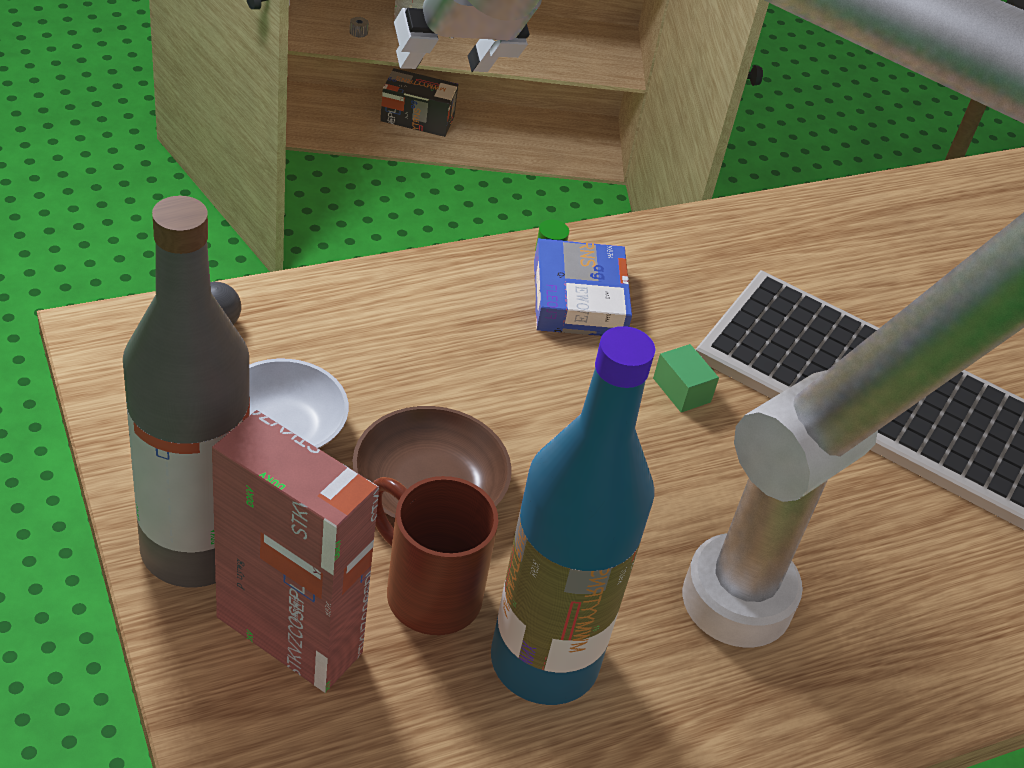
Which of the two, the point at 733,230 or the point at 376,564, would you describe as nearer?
the point at 376,564

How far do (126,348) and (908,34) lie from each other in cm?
48.4

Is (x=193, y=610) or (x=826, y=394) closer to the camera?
(x=826, y=394)

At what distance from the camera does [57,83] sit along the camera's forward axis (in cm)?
254.3

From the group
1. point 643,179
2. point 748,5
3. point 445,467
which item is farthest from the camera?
point 643,179

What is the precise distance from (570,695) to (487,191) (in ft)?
5.340

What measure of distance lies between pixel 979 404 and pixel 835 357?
123 mm

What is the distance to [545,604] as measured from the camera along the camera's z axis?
2.898 ft

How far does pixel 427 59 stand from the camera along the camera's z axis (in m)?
2.388

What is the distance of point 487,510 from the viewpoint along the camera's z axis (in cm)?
96.4

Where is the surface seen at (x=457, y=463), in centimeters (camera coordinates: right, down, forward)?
(-4.1, 6.0, 109.1)

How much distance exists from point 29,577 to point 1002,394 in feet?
4.006

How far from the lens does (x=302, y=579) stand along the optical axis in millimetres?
874

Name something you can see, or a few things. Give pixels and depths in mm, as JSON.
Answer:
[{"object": "box", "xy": [292, 548], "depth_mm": 860}, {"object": "keyboard", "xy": [924, 440], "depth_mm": 1159}]

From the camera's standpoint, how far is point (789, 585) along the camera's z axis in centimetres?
101.1

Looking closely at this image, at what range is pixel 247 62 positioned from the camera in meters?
2.061

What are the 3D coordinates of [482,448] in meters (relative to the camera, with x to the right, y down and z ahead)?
(-0.022, 0.049, 1.092)

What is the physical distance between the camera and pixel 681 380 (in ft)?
3.770
